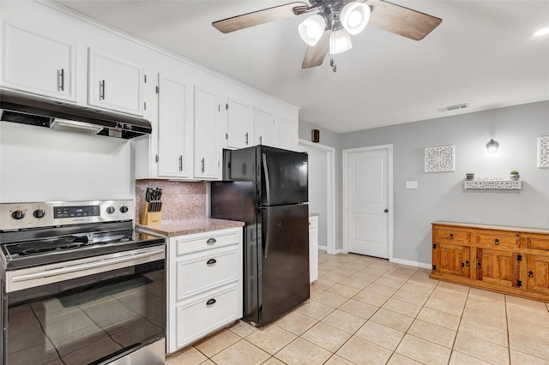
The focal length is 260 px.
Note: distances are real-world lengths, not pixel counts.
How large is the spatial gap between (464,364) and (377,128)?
378cm

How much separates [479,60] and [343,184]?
3.10 m

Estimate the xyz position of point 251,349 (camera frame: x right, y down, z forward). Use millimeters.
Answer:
(-182, 1338, 2107)

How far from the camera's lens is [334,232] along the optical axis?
16.8 ft

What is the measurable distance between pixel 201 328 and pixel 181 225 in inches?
33.5

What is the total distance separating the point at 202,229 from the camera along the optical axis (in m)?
2.14

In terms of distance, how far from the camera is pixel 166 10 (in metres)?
1.75

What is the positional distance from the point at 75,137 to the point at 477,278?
15.4ft

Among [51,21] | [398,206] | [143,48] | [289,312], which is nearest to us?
[51,21]

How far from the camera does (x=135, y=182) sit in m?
2.33

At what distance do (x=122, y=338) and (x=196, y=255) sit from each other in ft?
2.28

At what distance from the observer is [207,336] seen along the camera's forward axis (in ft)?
7.41

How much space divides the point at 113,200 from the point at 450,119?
4617 mm

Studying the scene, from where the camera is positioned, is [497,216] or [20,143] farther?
[497,216]

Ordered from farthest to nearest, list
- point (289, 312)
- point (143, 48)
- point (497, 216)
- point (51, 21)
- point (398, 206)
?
point (398, 206), point (497, 216), point (289, 312), point (143, 48), point (51, 21)

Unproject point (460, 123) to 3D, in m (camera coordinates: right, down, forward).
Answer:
(2.82, -0.89, 3.98)

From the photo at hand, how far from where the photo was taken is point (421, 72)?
2.60m

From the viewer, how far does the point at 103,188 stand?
2135 millimetres

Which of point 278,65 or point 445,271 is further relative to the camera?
point 445,271

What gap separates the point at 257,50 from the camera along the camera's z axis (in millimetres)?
2223

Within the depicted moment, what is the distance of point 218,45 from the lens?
2.16 metres

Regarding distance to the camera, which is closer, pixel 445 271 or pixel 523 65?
pixel 523 65

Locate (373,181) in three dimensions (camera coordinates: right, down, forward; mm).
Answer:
(1851, -24, 4910)
